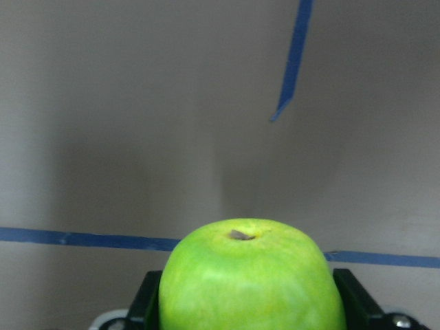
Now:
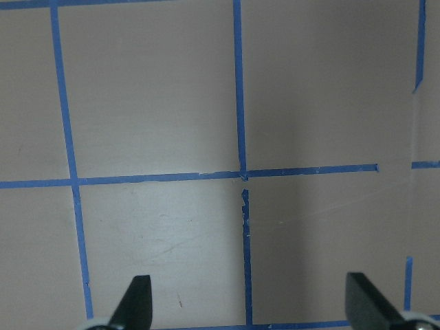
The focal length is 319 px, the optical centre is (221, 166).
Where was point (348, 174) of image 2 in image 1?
[133, 251]
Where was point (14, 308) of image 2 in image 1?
out of view
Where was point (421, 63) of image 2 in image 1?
[293, 65]
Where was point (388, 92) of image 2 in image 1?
[223, 108]
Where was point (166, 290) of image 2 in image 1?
out of view
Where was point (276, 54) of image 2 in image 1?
out of view
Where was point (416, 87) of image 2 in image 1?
[278, 110]
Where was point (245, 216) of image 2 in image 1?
out of view
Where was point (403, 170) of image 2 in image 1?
hidden
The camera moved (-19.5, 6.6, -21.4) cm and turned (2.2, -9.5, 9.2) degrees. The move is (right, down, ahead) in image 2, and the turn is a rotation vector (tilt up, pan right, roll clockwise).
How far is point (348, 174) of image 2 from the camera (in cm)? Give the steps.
In image 1: (133, 251)
Lens distortion: small
With the camera's turn undone = (133, 251) rotated by (-2.2, 9.5, -9.2) degrees = (202, 270)
Parallax in x = 202 − 348 = -146 px
Pixels from centre = 202 − 221 = -19 px
Depth = (focal length × move right − pixels from centre × move ahead) ÷ parallax = (319 × (-19.5) − (-19) × (-21.4)) ÷ (-146) = (-6220.5 − 406.6) ÷ (-146) = -6627.1 ÷ (-146) = 45.4 cm
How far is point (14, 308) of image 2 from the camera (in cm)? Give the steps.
In image 1: out of view, so can't triangulate
Depth by eye ≈ 48.5 cm
